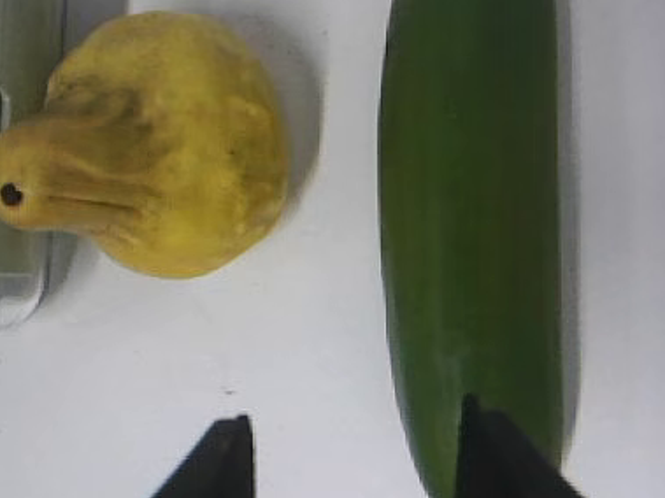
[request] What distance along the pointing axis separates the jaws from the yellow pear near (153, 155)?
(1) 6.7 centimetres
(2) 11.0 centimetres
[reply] (2) 11.0 centimetres
